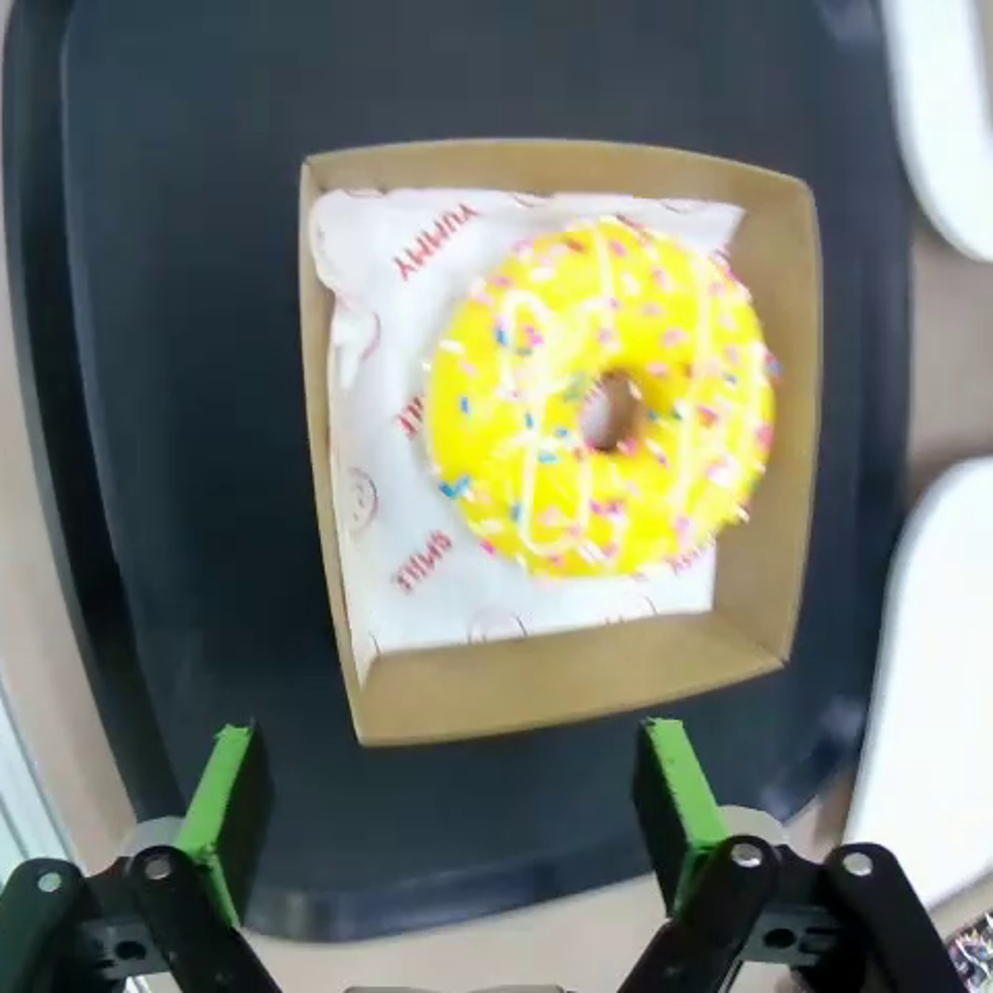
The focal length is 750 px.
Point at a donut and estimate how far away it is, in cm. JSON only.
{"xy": [572, 383], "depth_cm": 16.6}
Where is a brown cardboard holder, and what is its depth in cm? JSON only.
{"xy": [466, 691], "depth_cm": 20.3}
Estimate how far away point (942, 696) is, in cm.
28.7
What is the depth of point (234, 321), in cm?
18.3
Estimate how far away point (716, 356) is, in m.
0.173
